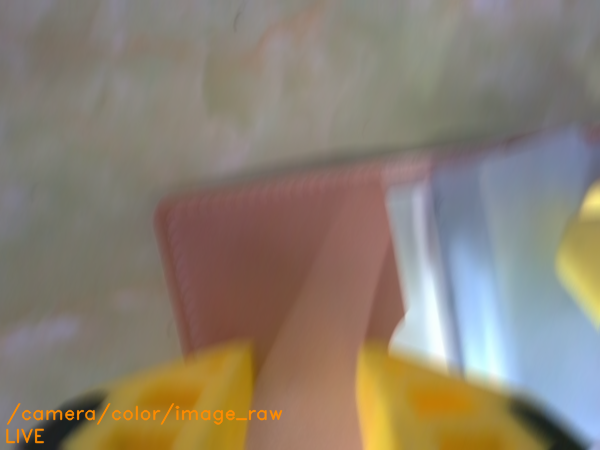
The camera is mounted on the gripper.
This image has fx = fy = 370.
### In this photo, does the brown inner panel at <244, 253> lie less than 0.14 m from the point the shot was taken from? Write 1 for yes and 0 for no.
1

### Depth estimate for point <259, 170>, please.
approx. 0.097 m

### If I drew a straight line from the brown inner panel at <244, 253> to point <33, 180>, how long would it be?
approx. 0.052 m

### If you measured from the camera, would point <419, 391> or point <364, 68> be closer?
point <419, 391>

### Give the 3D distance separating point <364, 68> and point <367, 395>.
approx. 0.084 m

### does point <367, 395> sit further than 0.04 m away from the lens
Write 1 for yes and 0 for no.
1

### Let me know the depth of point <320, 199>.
approx. 0.101 m

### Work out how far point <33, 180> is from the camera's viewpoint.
approx. 0.086 m

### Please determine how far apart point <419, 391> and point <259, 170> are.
approx. 0.063 m

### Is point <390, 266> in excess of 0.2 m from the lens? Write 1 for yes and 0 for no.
0

